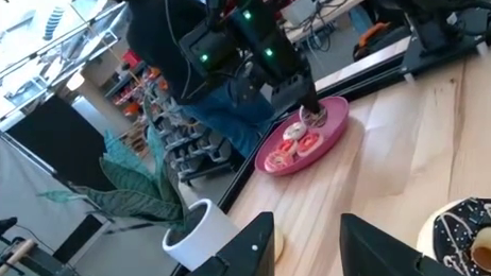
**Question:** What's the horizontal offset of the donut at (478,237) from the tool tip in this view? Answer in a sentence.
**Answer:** To line the gripper up with the donut at (478,237), it needs to move 120 mm right.

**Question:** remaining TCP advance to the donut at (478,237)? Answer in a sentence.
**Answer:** Counting only the direction the gripper points, the donut at (478,237) is ahead of the jaw tips by 97 mm.

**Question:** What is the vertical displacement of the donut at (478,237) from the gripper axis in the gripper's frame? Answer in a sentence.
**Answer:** Looking through the wrist camera, the vertical separation between the gripper's forward line and the donut at (478,237) is 59 mm down.

